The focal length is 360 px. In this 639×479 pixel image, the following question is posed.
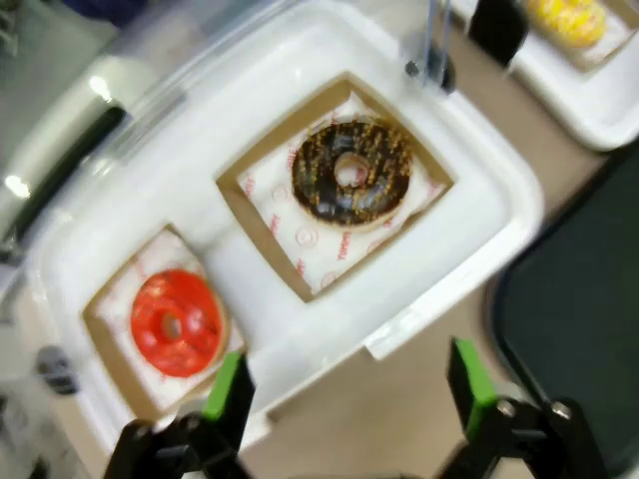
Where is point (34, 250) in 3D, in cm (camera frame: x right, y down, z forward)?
(-33.6, 0.7, 33.3)

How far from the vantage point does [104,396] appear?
0.980 feet

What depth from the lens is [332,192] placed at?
265 millimetres

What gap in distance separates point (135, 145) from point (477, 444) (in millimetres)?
372

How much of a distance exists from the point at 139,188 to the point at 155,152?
0.134 ft

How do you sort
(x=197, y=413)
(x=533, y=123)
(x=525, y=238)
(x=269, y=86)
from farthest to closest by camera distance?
(x=269, y=86) > (x=533, y=123) > (x=525, y=238) > (x=197, y=413)

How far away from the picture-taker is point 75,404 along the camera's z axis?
31.2 cm

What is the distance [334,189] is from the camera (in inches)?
10.42

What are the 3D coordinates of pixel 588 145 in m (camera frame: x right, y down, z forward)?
(0.249, -0.092, 0.261)

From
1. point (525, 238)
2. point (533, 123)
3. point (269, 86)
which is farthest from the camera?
point (269, 86)

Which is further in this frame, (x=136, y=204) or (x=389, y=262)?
(x=136, y=204)

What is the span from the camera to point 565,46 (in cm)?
25.1

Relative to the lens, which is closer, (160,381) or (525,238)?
(525,238)

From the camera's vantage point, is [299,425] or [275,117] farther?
[275,117]

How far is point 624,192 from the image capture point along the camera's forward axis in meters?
0.247

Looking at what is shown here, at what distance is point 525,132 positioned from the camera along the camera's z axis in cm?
27.5

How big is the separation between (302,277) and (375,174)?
0.098 metres

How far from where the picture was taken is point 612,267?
9.57 inches

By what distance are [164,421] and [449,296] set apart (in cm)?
27.2

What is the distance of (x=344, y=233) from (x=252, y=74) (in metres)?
0.188

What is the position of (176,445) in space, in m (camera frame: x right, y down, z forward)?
(-0.041, 0.057, 0.087)

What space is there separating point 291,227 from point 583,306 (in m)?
0.260

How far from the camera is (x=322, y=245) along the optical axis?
0.289 m
